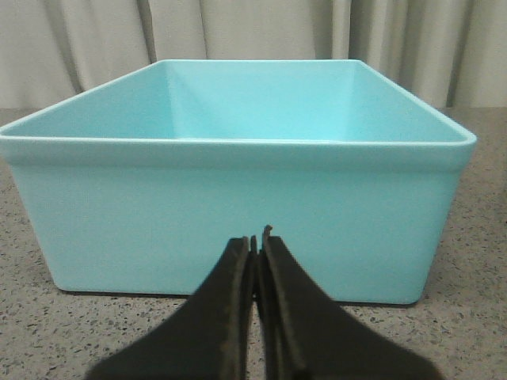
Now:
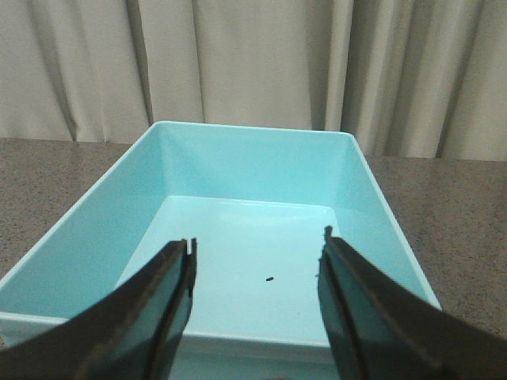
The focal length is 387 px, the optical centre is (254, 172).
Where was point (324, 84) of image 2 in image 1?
[328, 38]
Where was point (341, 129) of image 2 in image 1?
hidden
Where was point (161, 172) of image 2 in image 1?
[168, 111]
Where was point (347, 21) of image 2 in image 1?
out of view
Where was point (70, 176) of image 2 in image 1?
hidden
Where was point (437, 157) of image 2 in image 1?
[448, 109]
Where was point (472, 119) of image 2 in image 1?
[481, 67]
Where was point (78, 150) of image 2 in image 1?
hidden
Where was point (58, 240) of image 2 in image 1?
[65, 115]
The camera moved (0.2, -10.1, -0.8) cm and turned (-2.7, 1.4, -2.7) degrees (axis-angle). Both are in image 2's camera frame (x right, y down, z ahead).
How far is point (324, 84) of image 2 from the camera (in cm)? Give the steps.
Same point in image 1: (328, 38)
Lens distortion: small
With the camera's turn undone = (328, 38) rotated by (2.7, -1.4, 2.7) degrees = (326, 21)
Disparity in y = 21 - 84 = -63 px
Pixels from centre = 21 - 172 = -151 px
Depth = (focal length * move down - pixels from centre * move ahead) / disparity = (387 * (-10.1) - (-151) * (-0.8)) / (-63) = (-3908.7 - 120.8) / (-63) = -4029.5 / (-63) = 64.0 cm
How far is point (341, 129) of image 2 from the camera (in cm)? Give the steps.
Same point in image 1: hidden, so can't triangulate
Depth by eye ~ 69.9 cm
